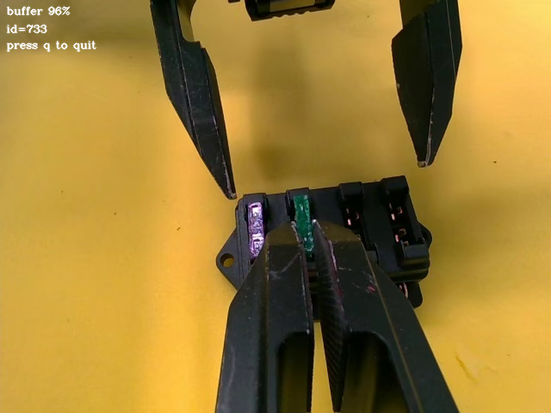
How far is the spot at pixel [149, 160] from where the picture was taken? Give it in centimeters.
15.5
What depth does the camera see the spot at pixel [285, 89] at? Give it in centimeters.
17.0
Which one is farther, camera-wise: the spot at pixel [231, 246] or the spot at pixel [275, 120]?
spot at pixel [275, 120]
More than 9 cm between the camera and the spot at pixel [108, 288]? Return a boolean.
True
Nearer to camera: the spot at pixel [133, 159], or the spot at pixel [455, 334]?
spot at pixel [455, 334]
